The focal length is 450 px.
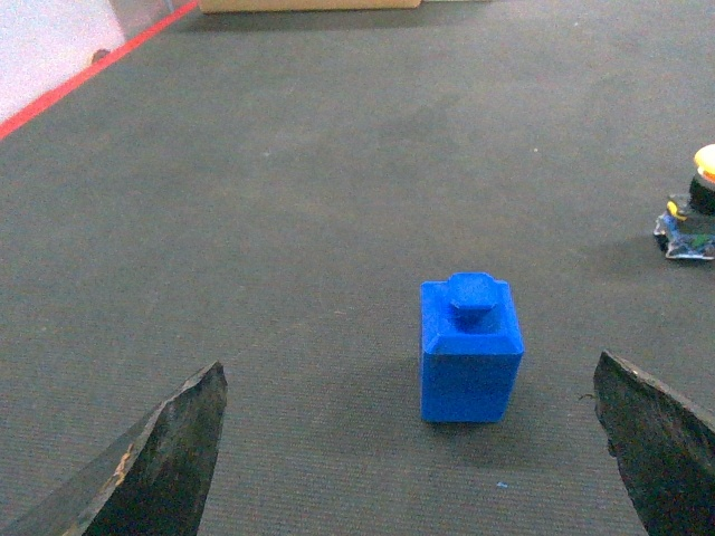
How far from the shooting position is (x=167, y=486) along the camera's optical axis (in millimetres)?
76

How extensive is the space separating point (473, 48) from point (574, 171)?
0.373 m

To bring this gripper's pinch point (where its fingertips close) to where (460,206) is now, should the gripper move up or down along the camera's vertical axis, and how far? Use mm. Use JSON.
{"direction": "up", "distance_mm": 88}

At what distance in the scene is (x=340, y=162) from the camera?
1.543 ft

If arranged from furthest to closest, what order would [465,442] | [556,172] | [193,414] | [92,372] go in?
[556,172] > [92,372] > [465,442] > [193,414]

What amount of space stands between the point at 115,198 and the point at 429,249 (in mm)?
323

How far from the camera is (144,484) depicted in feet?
0.228

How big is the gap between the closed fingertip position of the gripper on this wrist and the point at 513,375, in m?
0.135

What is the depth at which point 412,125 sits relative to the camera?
520 millimetres

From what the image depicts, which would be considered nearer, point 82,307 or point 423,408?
point 423,408

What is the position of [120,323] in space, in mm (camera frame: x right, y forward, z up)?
(-181, 328, -32)

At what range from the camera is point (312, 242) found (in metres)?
0.377

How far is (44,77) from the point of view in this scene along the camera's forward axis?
69.7 centimetres

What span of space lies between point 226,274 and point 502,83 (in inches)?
17.83

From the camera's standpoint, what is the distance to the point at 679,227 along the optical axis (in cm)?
31.5

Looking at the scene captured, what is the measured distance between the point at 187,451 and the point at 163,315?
275 millimetres

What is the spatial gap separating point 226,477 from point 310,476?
4.6 centimetres

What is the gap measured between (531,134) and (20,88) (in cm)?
72.0

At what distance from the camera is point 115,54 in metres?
0.795

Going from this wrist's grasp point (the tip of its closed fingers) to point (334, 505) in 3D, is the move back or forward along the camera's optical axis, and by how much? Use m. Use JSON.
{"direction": "forward", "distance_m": 0.129}

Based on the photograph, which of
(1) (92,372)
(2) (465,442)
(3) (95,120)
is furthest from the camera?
(3) (95,120)

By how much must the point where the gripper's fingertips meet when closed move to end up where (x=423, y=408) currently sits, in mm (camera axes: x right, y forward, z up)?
(22, 146, -48)

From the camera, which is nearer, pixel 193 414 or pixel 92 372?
pixel 193 414

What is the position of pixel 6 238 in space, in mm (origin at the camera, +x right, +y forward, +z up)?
(-335, 416, 38)

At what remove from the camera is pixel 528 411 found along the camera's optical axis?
0.256m

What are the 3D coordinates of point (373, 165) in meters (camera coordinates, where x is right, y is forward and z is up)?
(0.006, 0.460, 0.116)

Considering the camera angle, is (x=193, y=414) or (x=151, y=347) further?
(x=151, y=347)
